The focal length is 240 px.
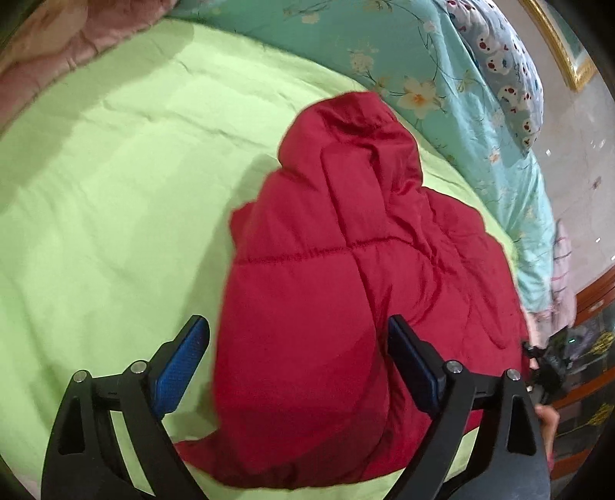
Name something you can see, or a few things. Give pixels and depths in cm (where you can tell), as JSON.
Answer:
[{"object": "bear-print pillow", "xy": [508, 84]}, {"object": "light green bed sheet", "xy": [114, 192], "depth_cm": 15.3}, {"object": "red quilted puffer jacket", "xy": [346, 269], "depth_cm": 11.9}, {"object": "teal floral duvet", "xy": [442, 77], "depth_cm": 32.8}]

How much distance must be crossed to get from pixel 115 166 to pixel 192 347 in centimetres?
18.3

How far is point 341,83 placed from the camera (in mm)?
379

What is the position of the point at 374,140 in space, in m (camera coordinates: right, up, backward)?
(0.059, 0.083, -0.157)

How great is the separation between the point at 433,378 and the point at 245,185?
0.712 ft

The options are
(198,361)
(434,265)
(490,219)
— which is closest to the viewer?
(198,361)

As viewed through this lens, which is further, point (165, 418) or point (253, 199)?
point (253, 199)

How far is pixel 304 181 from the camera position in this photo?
0.137 metres

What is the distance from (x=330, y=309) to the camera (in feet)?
0.363

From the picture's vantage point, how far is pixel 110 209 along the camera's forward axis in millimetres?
147

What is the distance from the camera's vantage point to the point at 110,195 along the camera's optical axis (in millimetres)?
150

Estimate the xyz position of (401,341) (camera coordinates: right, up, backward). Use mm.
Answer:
(46, -39, -91)

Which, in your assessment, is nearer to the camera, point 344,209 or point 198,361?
point 198,361

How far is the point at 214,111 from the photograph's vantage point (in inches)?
9.60

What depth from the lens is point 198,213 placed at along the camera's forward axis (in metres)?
0.186

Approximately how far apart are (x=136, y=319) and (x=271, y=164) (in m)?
0.206

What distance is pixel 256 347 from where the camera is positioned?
0.321ft

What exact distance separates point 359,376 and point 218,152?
234 mm
